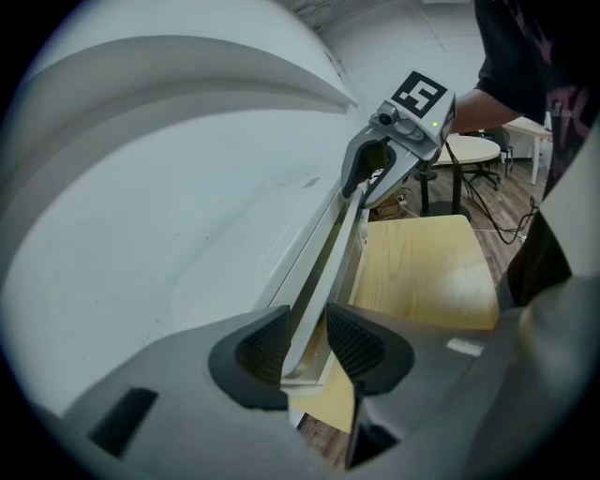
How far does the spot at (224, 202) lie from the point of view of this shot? 0.355 meters
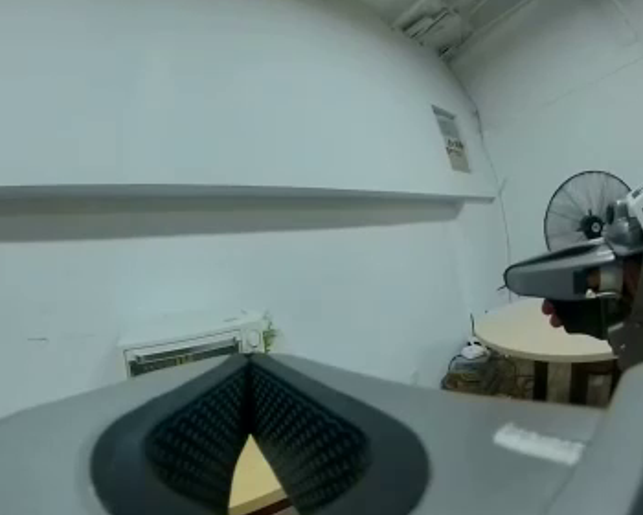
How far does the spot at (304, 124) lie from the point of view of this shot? 1.234 meters
